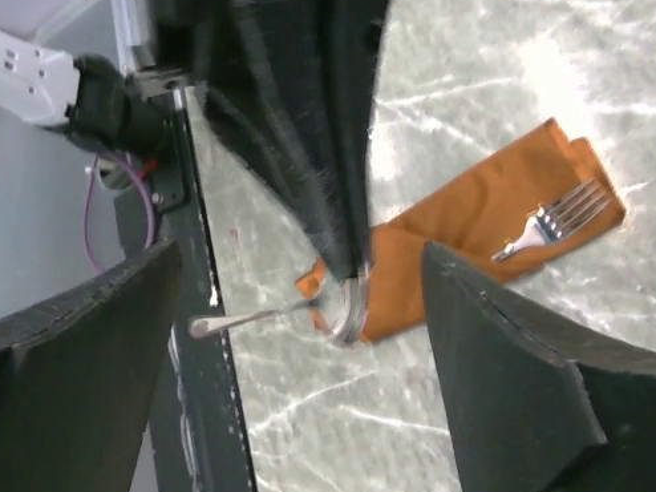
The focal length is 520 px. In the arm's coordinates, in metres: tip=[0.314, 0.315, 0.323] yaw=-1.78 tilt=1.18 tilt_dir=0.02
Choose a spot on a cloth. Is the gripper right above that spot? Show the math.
Cloth: pixel (480, 212)
Where the gripper would land: (340, 263)
Gap right in the picture ≈ -0.006 m (as if seen from straight overhead; perspective puts the point's pixel right of the landing spot)
Gap up in the picture ≈ 0.066 m
Picture right, in the arm's axes = (cos(yaw), sin(yaw)) = (cos(-1.78), sin(-1.78)) = (-0.208, -0.978)
Picture up, in the arm's axes = (-sin(yaw), cos(yaw)) = (0.978, -0.208)
Move = gap right × picture right + gap up × picture up = -0.006 × (-0.208, -0.978) + 0.066 × (0.978, -0.208) = (0.066, -0.008) m
Goal = tip + move = (0.314, 0.315) + (0.066, -0.008) = (0.380, 0.307) m
Length of the move = √(0.066² + (-0.008)²) = 0.066 m
Lined up (within 0.02 m)? 0.066 ≥ 0.02, so no
